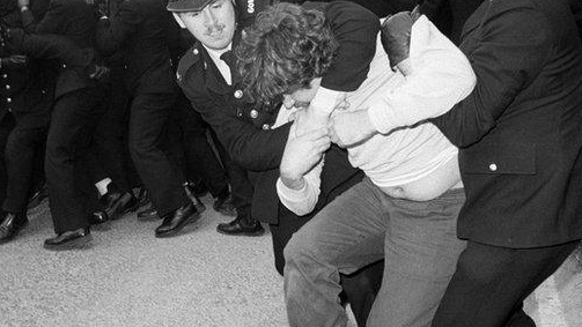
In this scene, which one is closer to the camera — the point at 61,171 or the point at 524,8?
the point at 524,8

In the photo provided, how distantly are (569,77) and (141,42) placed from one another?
4.61 m

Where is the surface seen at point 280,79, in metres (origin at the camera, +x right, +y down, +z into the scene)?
(-0.03, -0.27, 2.80)

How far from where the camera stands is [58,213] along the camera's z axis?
6.41 metres

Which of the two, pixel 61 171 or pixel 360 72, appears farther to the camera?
pixel 61 171

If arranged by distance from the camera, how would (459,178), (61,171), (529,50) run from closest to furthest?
(529,50) < (459,178) < (61,171)

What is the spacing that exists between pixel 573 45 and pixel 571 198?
1.50 ft

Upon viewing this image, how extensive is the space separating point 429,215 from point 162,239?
394 centimetres

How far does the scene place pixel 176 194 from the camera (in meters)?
6.74

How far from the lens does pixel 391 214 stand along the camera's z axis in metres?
3.10

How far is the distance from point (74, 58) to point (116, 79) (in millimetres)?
853

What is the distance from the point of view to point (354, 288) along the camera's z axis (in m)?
3.70

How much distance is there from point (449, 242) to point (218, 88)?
118 cm

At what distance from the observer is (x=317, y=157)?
2.94 m

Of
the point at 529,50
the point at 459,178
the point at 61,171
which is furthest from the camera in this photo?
the point at 61,171

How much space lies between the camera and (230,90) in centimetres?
352

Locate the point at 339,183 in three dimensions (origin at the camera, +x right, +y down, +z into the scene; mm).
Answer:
(197, 79, 3608)

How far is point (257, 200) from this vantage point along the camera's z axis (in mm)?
3712

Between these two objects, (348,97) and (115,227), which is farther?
(115,227)

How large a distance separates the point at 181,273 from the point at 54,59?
1938 mm

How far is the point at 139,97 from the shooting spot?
678 centimetres

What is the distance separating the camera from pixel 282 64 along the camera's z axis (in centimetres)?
279

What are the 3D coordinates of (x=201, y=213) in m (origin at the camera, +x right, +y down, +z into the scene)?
(-0.75, 0.41, 7.39)
